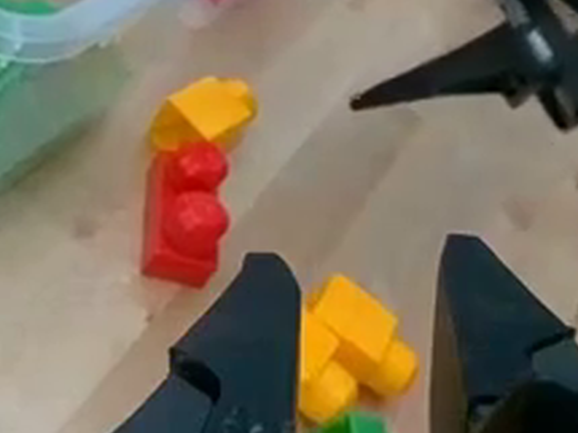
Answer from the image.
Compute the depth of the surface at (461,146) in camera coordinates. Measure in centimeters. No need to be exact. 58 cm
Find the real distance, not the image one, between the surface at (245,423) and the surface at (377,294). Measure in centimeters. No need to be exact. 40 cm
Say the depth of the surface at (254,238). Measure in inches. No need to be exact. 18 in
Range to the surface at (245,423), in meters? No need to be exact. 0.07 m
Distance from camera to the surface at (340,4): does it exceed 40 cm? yes
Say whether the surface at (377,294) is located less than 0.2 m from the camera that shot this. no
